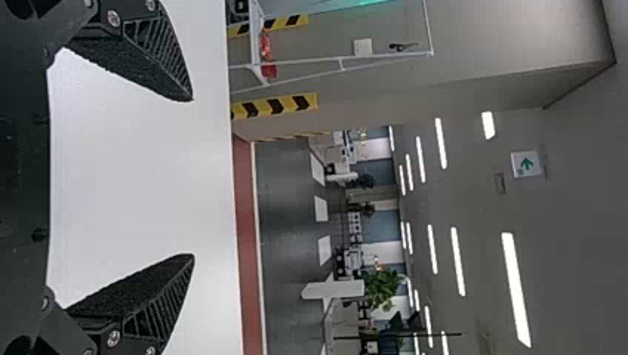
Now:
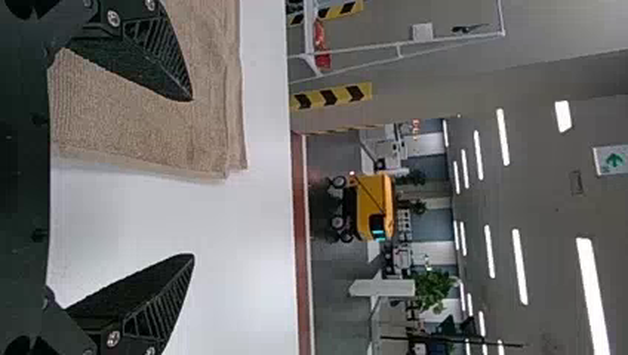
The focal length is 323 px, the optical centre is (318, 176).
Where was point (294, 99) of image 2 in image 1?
[241, 108]
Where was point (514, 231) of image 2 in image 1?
[452, 229]
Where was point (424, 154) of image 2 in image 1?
[372, 159]
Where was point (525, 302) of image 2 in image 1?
[463, 294]
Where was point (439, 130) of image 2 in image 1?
[385, 136]
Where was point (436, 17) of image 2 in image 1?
[374, 33]
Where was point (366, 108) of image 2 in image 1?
[312, 117]
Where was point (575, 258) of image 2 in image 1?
[501, 250]
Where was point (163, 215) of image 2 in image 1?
[113, 231]
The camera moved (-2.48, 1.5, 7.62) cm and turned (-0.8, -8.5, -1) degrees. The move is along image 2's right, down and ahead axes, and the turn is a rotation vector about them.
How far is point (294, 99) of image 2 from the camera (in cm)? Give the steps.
Same point in image 1: (241, 108)
Lens distortion: small
Without the rotation = (241, 108) rotated by (0.8, 8.5, 1) degrees = (291, 104)
Parallax in y = 104 − 99 = 5 px, too small to triangulate
Depth by eye ≈ 231.9 cm
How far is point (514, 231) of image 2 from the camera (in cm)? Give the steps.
Same point in image 1: (452, 229)
Lens distortion: small
Without the rotation = (452, 229) rotated by (0.8, 8.5, 1) degrees = (511, 231)
Parallax in x = 511 − 514 = -3 px, too small to triangulate
Depth by eye ≈ 567.4 cm
